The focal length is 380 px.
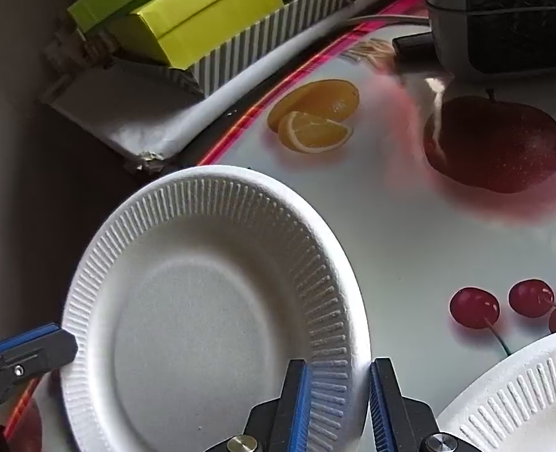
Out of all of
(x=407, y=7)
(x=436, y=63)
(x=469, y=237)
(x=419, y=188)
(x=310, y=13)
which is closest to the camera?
(x=469, y=237)

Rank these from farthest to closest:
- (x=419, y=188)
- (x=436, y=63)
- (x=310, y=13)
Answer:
(x=310, y=13) > (x=436, y=63) > (x=419, y=188)

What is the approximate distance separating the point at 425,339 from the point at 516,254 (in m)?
0.056

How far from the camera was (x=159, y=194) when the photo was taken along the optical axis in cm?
18.3

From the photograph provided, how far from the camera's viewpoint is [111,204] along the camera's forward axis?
1029 mm

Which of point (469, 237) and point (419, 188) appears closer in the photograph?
point (469, 237)

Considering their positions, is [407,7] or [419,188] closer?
[419,188]

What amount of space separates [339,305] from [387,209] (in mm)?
75

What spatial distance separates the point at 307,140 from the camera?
0.235m

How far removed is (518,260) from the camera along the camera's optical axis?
139 mm

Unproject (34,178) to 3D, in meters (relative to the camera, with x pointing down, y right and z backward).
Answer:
(-0.143, -0.644, -0.848)

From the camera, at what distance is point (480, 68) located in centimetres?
19.4

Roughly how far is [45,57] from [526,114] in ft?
3.245

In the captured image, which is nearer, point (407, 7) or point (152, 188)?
point (152, 188)

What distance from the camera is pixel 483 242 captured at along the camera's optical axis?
150 mm

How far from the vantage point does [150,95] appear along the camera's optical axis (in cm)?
41.6

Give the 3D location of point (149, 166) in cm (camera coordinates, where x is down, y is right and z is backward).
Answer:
(-5.5, -11.7, -32.9)

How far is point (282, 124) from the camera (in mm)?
253

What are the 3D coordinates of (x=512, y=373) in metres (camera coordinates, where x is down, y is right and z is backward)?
(0.047, 0.075, -0.099)

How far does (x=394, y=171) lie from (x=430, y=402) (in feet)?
0.392

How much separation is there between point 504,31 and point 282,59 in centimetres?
23.8

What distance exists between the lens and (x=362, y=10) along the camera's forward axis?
39.7cm

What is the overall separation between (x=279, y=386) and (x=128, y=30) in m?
0.405
